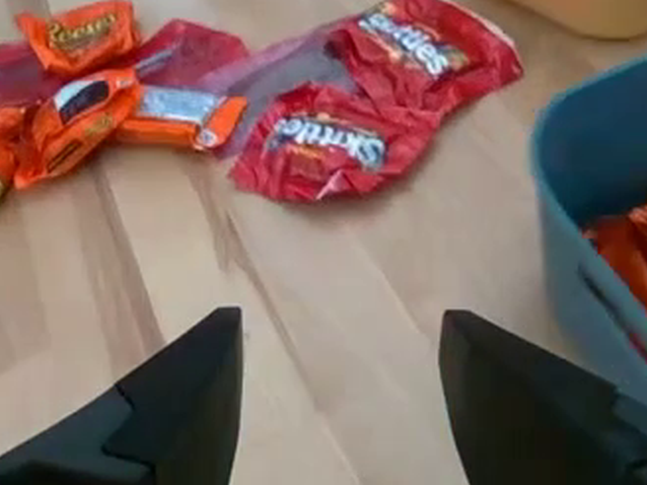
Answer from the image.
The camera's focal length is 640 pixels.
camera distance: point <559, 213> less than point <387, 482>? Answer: Yes.
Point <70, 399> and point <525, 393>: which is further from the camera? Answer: I'd go with point <70, 399>.
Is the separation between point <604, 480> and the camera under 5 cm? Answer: No.
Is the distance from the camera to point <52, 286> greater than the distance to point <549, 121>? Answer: Yes.
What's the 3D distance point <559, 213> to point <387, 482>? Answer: Around 10.9 cm.
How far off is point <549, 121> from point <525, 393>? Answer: Around 14.1 cm, point to point.
